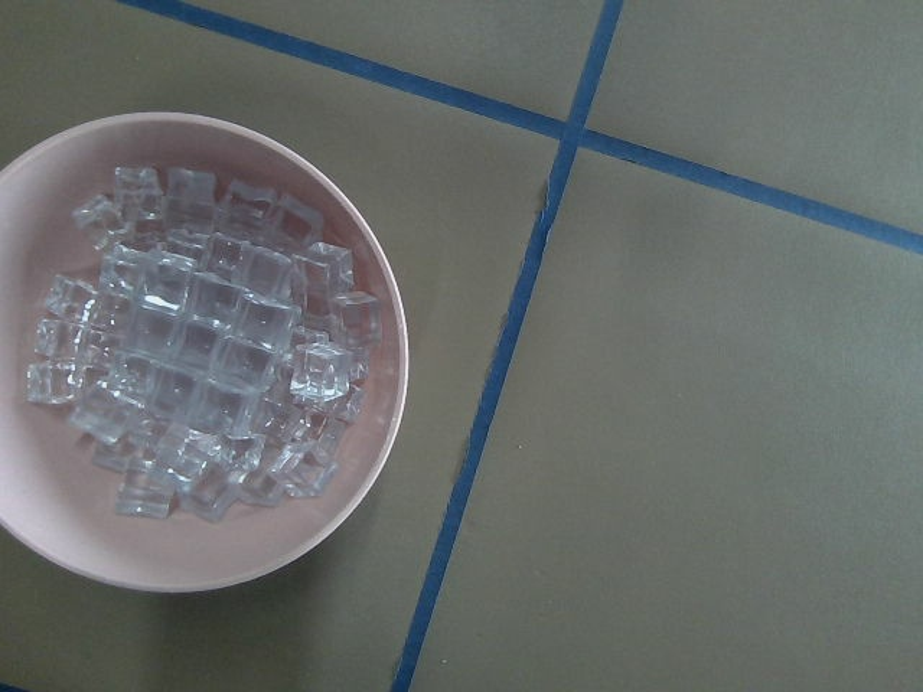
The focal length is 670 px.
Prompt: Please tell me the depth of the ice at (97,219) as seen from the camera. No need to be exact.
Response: 32 centimetres

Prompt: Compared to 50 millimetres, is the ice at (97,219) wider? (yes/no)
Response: no

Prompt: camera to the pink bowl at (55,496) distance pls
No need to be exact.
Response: 32 centimetres

